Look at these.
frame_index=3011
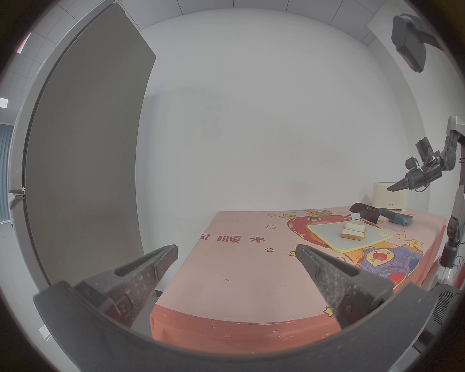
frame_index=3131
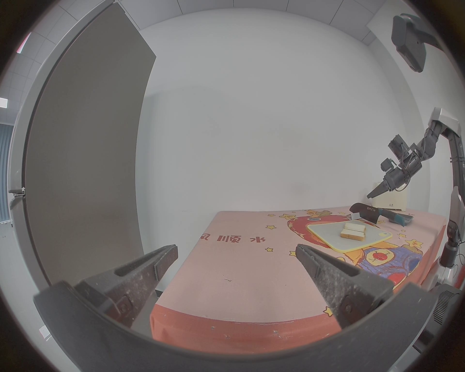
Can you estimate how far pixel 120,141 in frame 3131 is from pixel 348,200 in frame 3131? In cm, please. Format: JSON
{"result_cm": 128.2}
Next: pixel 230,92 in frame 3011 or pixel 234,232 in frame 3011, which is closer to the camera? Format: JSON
{"result": "pixel 234,232 in frame 3011"}
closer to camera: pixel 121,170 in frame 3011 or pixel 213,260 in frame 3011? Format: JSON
{"result": "pixel 213,260 in frame 3011"}
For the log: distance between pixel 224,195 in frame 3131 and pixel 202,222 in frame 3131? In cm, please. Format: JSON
{"result_cm": 20.1}
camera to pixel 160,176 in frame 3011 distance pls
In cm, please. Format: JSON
{"result_cm": 68.1}
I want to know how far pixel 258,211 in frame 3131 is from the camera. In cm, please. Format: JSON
{"result_cm": 67.2}
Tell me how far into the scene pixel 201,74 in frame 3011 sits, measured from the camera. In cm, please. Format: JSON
{"result_cm": 65.2}
